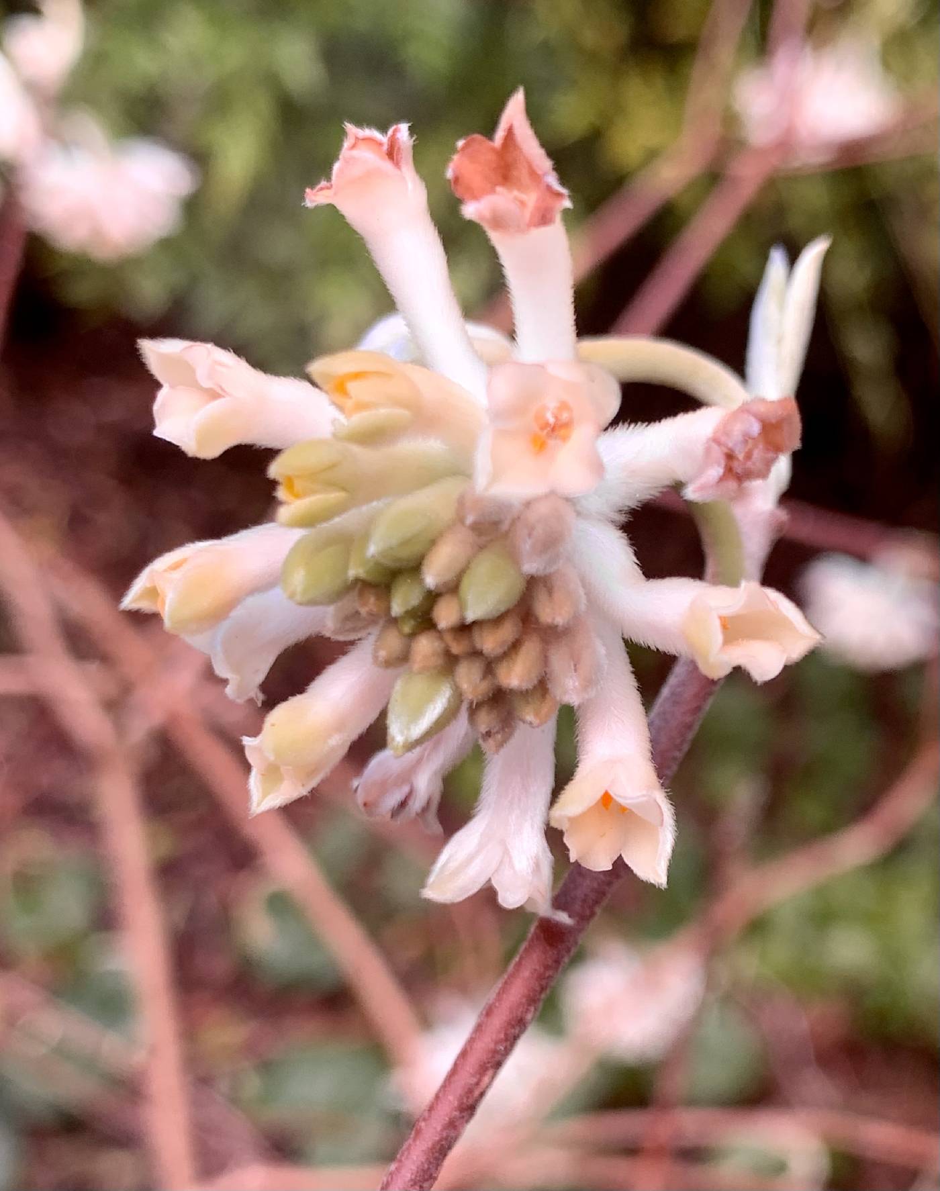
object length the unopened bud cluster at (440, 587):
2.2 cm
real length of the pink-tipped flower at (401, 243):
1.9 cm
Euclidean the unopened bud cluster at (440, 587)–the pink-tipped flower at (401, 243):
2.2 cm
